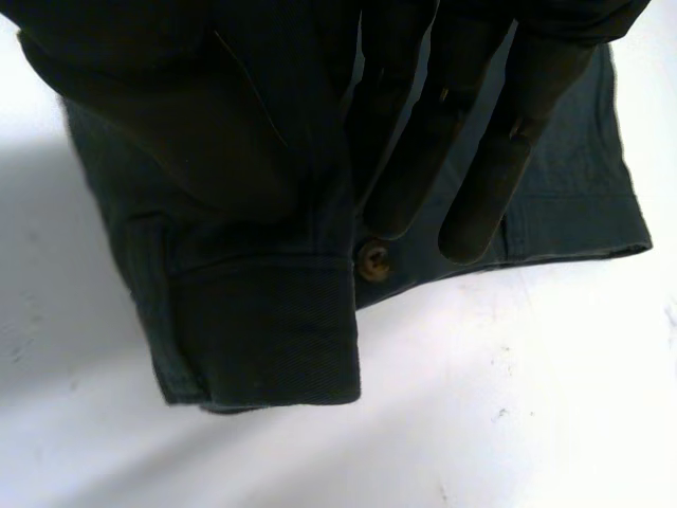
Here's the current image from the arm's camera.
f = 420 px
estimated depth of pixel (534,458): 9.1 inches
shallower of pixel (582,279) and pixel (530,414): pixel (530,414)
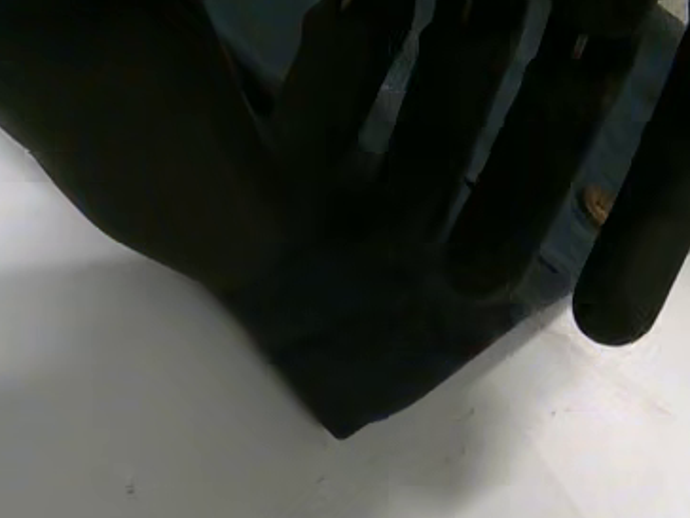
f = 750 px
estimated depth of pixel (48,334): 5.3 inches
